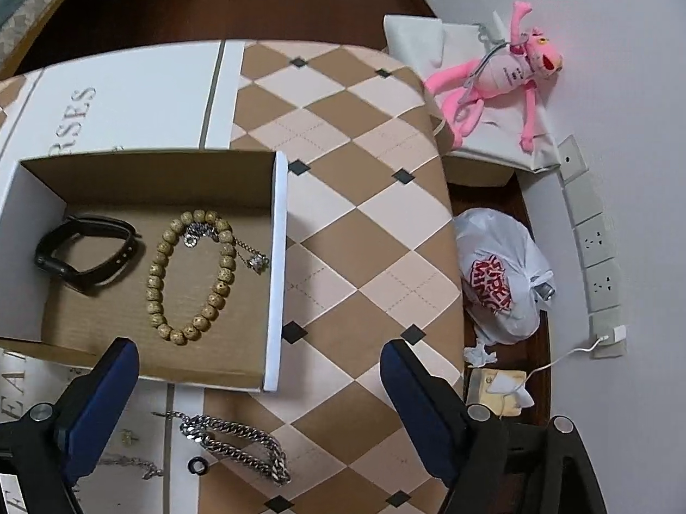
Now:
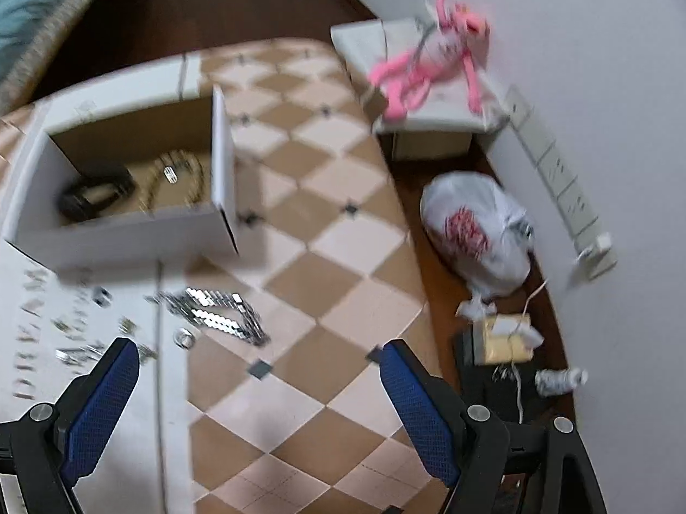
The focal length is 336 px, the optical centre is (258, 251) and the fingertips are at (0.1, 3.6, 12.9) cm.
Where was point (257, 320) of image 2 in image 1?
[283, 460]
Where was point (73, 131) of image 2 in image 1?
[60, 159]
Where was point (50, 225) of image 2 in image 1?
[24, 298]
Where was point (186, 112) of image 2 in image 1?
[227, 167]
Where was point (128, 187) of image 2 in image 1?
[132, 251]
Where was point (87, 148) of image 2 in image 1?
[79, 179]
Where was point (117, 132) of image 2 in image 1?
[123, 170]
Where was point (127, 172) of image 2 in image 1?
[131, 229]
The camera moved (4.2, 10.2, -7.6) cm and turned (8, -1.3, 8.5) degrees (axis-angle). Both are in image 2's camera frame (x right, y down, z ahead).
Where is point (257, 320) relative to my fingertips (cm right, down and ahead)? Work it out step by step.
Match in image 1: (283, 460)
Lens distortion: too large to triangulate
Estimated depth: about 23.9 cm
Right of the camera = (x - centre x) * depth / focal length = (257 - 258) * 23.9 / 336 = -0.1 cm
Down from the camera = (y - centre y) * depth / focal length = (320 - 251) * 23.9 / 336 = 4.9 cm
From the fingertips = (right, down, depth) - fingertips = (-0.1, 4.9, 23.9) - (0.1, 3.6, 12.9) = (-0.2, 1.3, 11.0) cm
If I closed now, would that point be between the fingertips? no
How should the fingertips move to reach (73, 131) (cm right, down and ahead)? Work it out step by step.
Match in image 1: (60, 159)
Lens distortion: too large to triangulate
Estimated depth: about 26.7 cm
Right of the camera: about -17.4 cm
Down from the camera: about -11.2 cm
From the fingertips = (right, down, depth) - fingertips = (-17.4, -11.2, 26.7) - (0.1, 3.6, 12.9) = (-17.5, -14.8, 13.8) cm
If I closed now, would that point be between the fingertips? no
